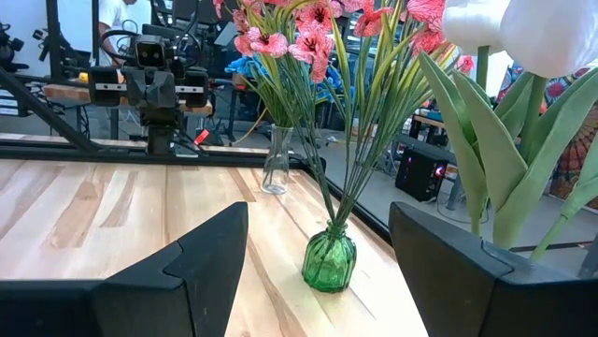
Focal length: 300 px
Q1. Making a two-panel strip of the green vase and the white flower at [548, 27] arranged as they are in the photo, which panel goes on the left, the green vase or the white flower at [548, 27]? Format: JSON
A1. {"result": "the green vase"}

Q2. If the green vase were turned to face toward the white flower at [548, 27], which way would it face in the image, left or right? Format: JSON
A2. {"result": "right"}

